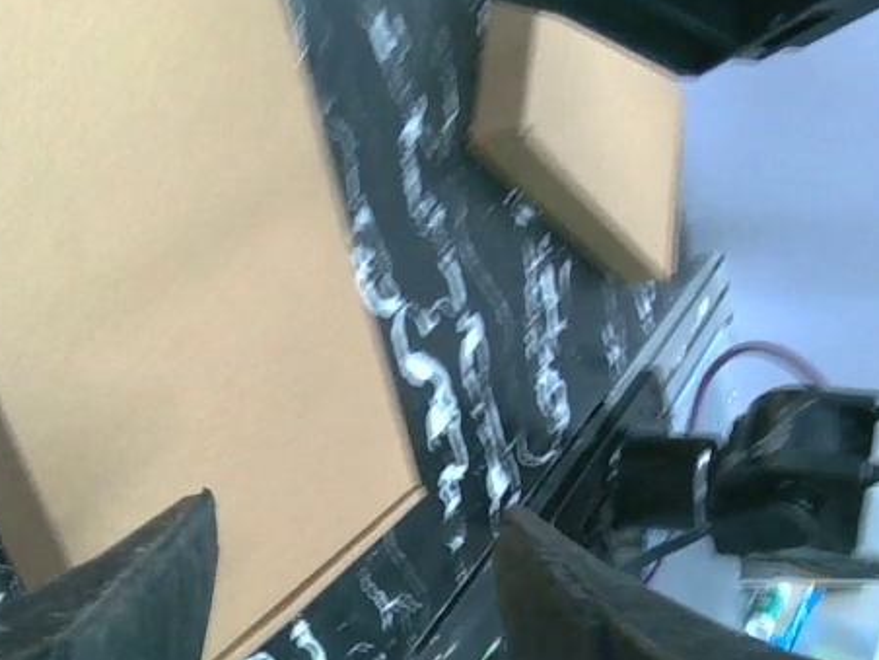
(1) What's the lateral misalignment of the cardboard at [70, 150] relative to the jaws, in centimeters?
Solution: About 6.6 cm to the left, I think.
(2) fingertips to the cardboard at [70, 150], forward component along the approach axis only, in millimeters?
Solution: Roughly 80 mm.
